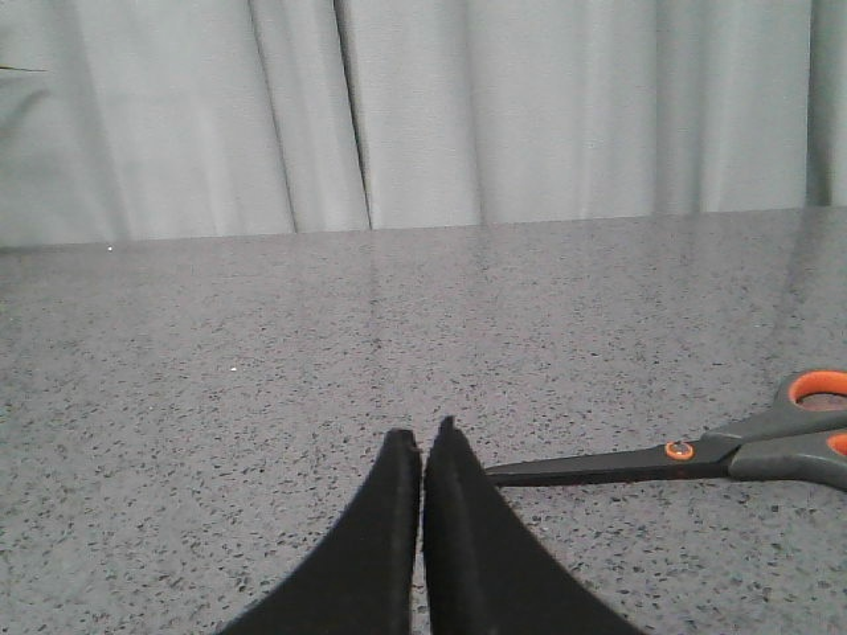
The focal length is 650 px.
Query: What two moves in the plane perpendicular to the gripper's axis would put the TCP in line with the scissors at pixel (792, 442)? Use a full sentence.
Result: The alignment correction needed for the scissors at pixel (792, 442) in the gripper frame is 14.6 cm right and 7.4 cm down.
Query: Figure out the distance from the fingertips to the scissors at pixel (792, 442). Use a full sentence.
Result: The scissors at pixel (792, 442) lies roughly 20.4 cm from the fingertips.
